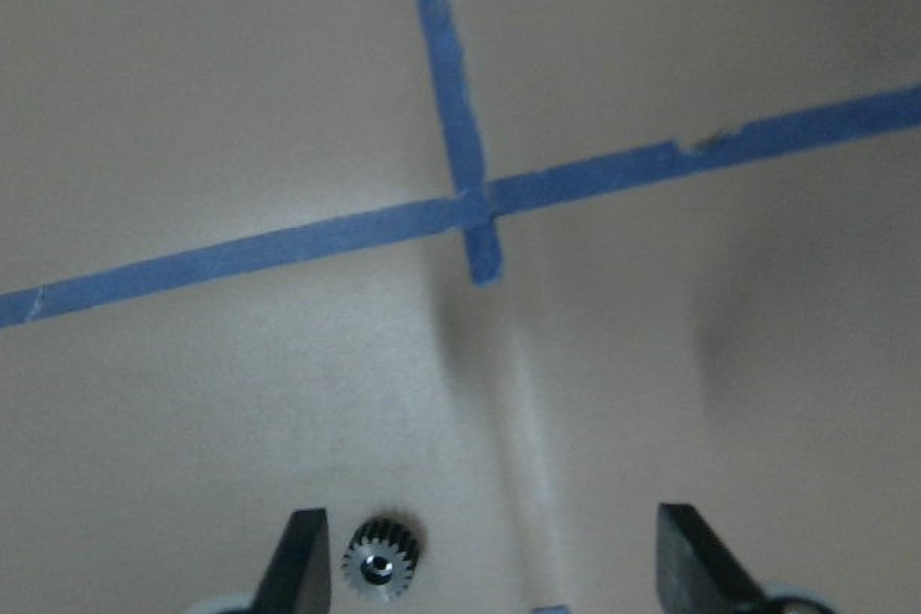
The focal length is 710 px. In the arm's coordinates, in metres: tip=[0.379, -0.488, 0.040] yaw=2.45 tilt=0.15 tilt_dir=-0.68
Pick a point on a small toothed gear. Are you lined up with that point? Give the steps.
Small toothed gear: pixel (382, 555)
Where the gripper would land: (502, 459)
Offset right in the picture ≈ -0.036 m
Offset up in the picture ≈ -0.029 m
Picture right, in the arm's axes = (cos(yaw), sin(yaw)) = (cos(2.45), sin(2.45)) = (-0.770, 0.638)
Picture up, in the arm's axes = (-sin(yaw), cos(yaw)) = (-0.638, -0.770)
Move = offset right × picture right + offset up × picture up = -0.036 × (-0.770, 0.638) + (-0.029) × (-0.638, -0.770) = (0.046, -0.001) m
New position = tip + move = (0.379, -0.488) + (0.046, -0.001) = (0.425, -0.489) m
Length of the move = √(0.046² + (-0.001)²) = 0.046 m
Lined up (within 0.02 m)? 0.046 ≥ 0.02, so no
